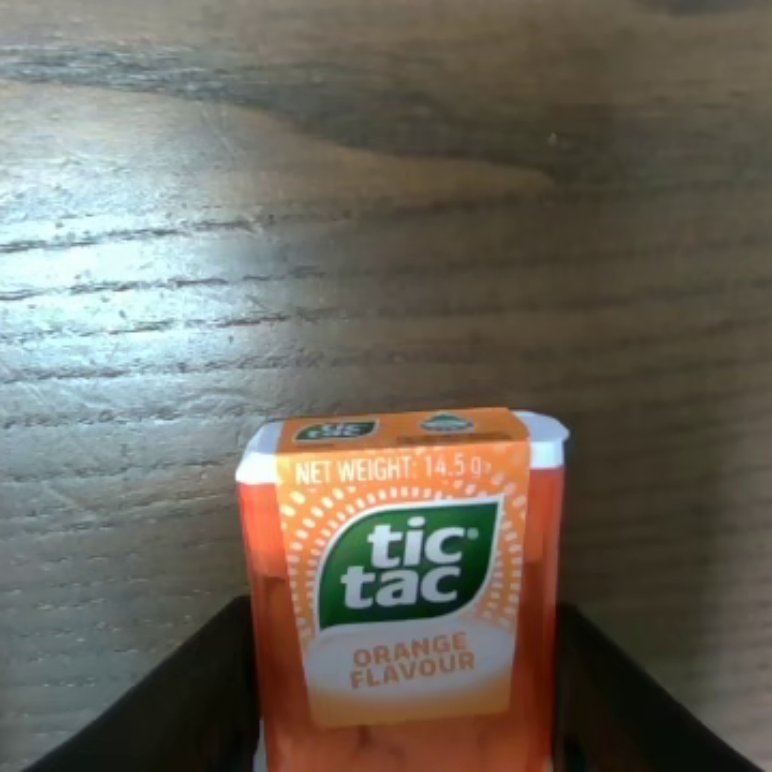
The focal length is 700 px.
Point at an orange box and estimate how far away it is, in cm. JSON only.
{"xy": [402, 502], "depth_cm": 7.6}
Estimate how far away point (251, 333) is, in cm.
9.1
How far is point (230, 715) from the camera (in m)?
0.082
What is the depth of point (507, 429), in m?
0.080
